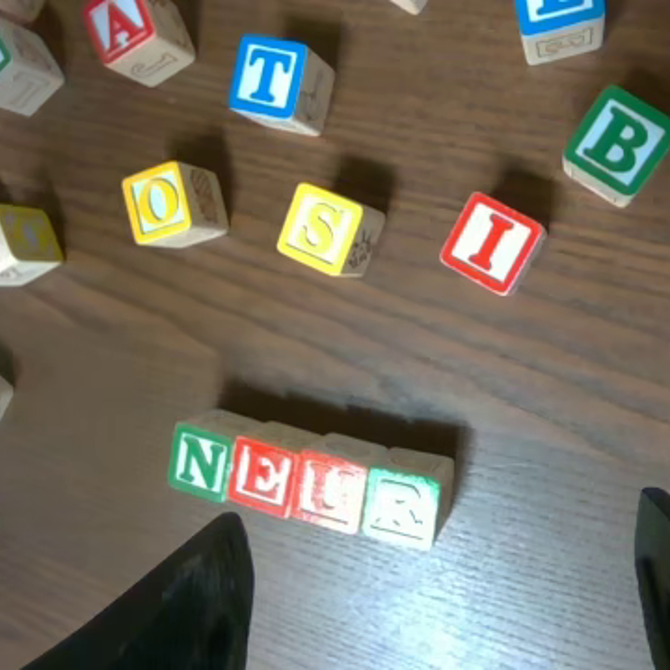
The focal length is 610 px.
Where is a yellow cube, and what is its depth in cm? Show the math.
Pixel: (332, 229)
Edges: (286, 216), (373, 250)
Apparent size = √((373 − 286)² + (250 − 216)²) = 93 px
True size ≈ 3.8 cm
Depth = focal length × true size / apparent size = 610 × 3.8 / 93 = 24.9 cm
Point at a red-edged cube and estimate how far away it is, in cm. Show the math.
Pixel: (494, 242)
Edges: (457, 225), (528, 263)
Apparent size = √((528 − 457)² + (263 − 225)²) = 81 px
True size ≈ 3.0 cm
Depth = focal length × true size / apparent size = 610 × 3.0 / 81 = 22.6 cm
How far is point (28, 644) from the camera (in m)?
0.336
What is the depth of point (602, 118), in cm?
21.2
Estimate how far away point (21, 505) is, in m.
0.329
